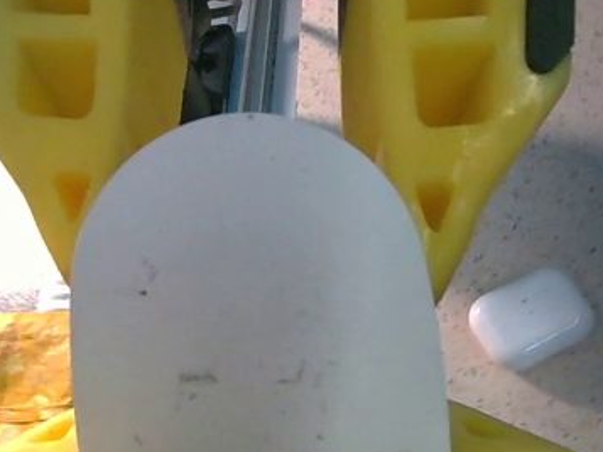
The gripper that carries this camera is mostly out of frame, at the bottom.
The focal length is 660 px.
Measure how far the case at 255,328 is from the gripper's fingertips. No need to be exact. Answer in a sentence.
From the fingertips, the distance to the case at 255,328 comes to 3 cm.

